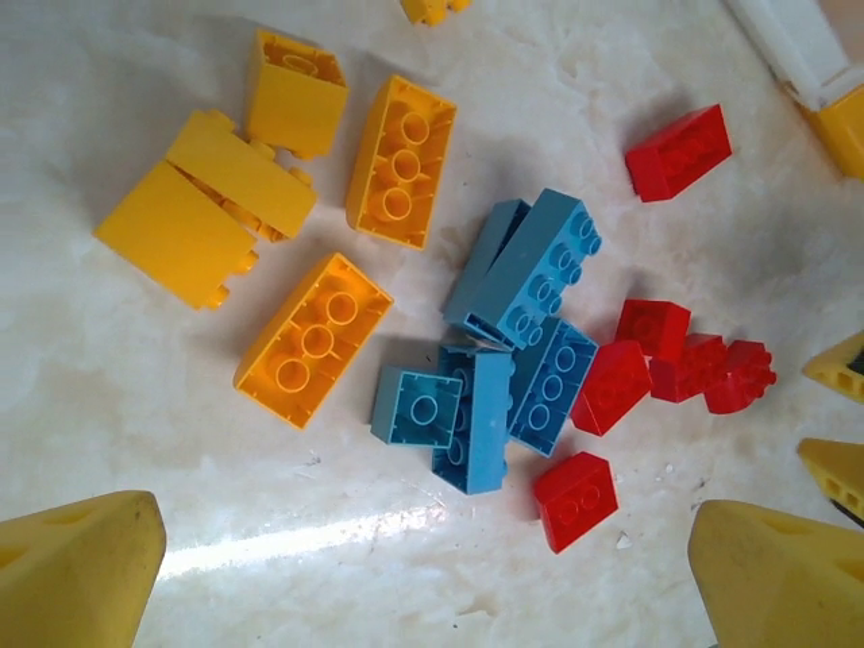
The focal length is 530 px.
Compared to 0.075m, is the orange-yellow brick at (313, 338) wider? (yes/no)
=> no
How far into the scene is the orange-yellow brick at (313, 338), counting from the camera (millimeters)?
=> about 210mm
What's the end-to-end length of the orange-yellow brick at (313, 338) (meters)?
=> about 0.063m
